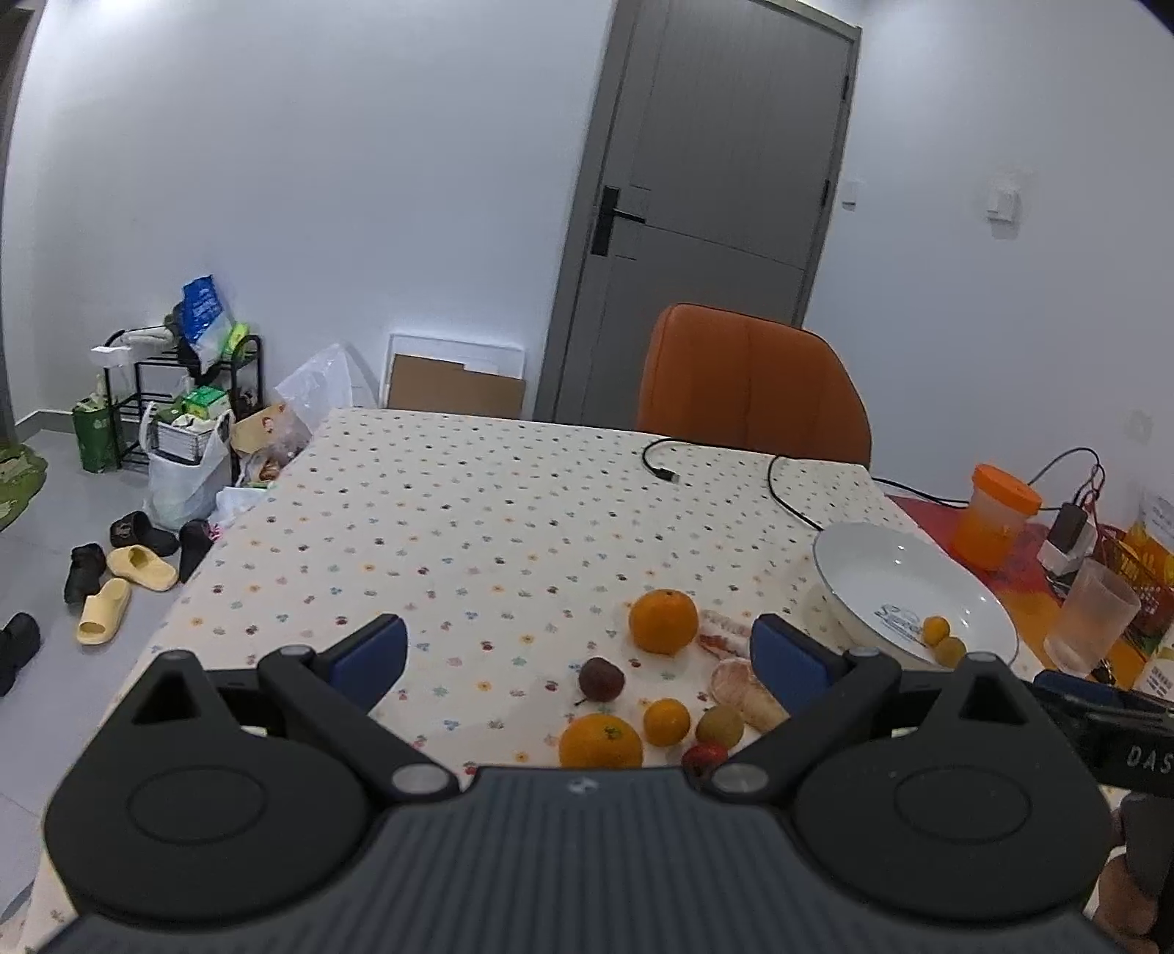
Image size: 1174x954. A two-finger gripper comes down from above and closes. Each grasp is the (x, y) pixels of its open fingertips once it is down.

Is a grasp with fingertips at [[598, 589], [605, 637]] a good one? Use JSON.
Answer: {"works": false, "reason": "misses"}

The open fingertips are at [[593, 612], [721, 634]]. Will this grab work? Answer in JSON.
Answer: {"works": true}

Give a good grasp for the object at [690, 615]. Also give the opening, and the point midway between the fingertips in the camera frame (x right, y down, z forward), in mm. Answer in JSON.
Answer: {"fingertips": [[593, 620], [722, 648]], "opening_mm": 85, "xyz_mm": [48, 92, 335]}

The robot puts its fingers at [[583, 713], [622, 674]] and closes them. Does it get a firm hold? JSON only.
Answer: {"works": true}

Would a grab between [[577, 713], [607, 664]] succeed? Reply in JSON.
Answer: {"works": true}

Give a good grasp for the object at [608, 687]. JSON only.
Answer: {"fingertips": [[558, 704], [635, 675]]}

